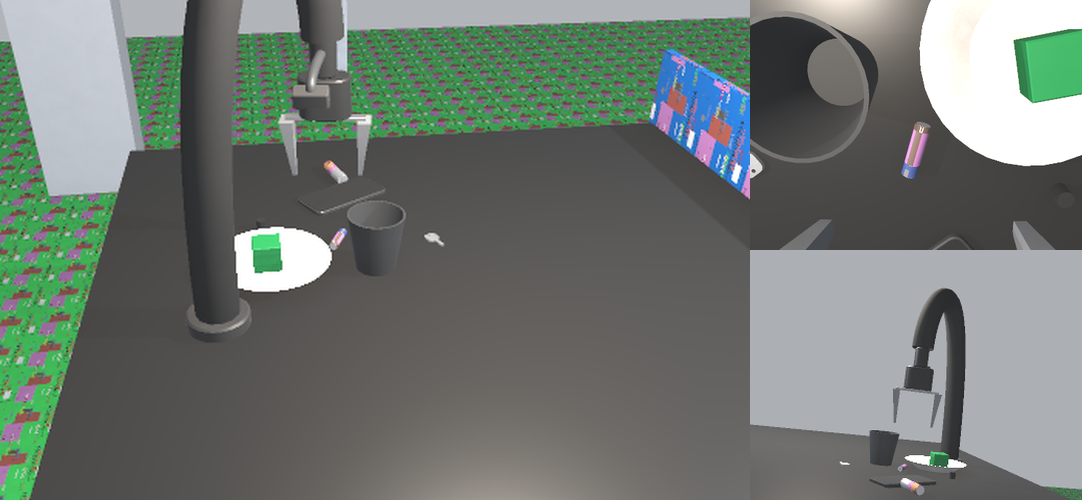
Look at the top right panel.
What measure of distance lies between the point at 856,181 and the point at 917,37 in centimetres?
14.6

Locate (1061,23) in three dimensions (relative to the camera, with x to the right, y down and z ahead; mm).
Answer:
(118, -81, 251)

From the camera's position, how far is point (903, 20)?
0.874 feet

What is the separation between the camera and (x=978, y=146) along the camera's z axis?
0.879 ft

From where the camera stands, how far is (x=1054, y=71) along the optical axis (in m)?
0.220

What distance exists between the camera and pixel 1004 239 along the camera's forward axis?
1.034ft

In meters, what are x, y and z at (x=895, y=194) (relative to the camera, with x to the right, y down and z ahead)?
(-0.019, 0.066, 0.312)

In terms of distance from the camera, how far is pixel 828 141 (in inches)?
8.76

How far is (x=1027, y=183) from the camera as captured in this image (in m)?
0.297

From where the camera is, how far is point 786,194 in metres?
0.322

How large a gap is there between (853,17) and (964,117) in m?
0.124

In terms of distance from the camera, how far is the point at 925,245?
325 millimetres

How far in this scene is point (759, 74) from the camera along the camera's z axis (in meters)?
0.226

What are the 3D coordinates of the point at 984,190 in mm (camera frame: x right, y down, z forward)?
(66, 62, 302)

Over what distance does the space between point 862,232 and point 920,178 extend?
0.272ft
